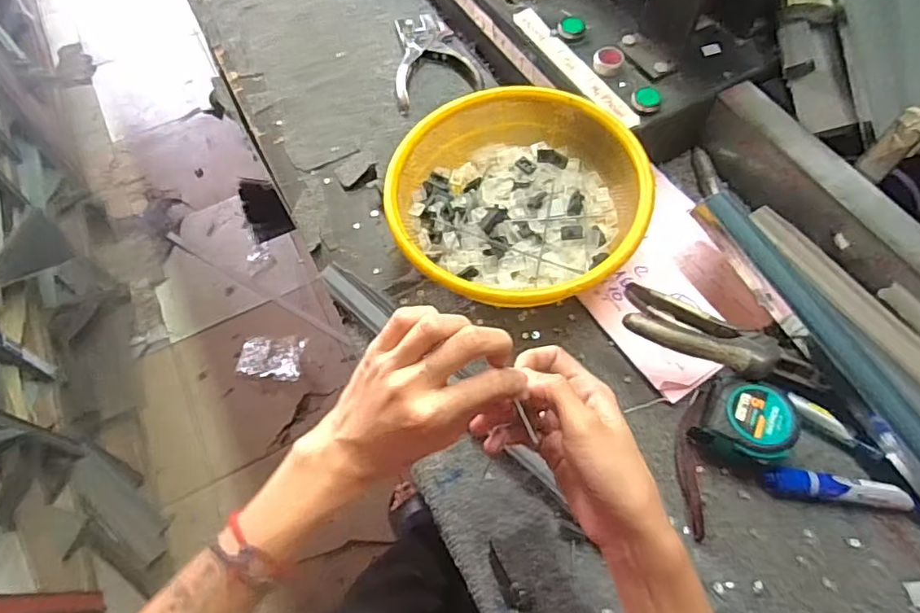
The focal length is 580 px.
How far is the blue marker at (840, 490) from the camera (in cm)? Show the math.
Edges: (763, 478), (915, 502)
Real span parallel to the image plane ≈ 11.8 cm
Apparent span = √((915 − 763)² + (502 − 478)²) = 154 px
Distance = focal length × real span ÷ apparent span = 580 × 11.8 ÷ 154 = 44.4 cm
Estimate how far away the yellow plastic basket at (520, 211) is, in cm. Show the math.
Edges: (383, 197), (654, 197)
Real span parallel to the image plane ≈ 25.8 cm
Apparent span = 654 − 383 = 271 px
Distance = focal length × real span ÷ apparent span = 580 × 25.8 ÷ 271 = 55.2 cm
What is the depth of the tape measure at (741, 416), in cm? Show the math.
Edges: (695, 428), (801, 428)
Real span parallel to the image plane ≈ 8.4 cm
Apparent span = 801 − 695 = 106 px
Distance = focal length × real span ÷ apparent span = 580 × 8.4 ÷ 106 = 46.0 cm
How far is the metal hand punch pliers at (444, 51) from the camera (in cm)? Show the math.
Edges: (406, 18), (406, 116)
Real span parallel to the image plane ≈ 12.0 cm
Apparent span = 116 − 18 = 98 px
Distance = focal length × real span ÷ apparent span = 580 × 12.0 ÷ 98 = 71.0 cm
